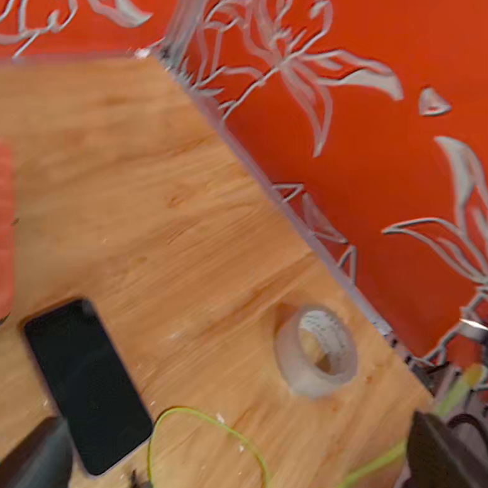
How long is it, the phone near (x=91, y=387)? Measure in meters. Roughly 0.15 m.
